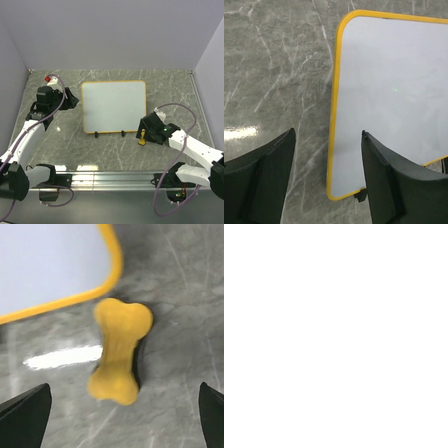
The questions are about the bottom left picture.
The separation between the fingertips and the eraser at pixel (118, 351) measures 36 mm.
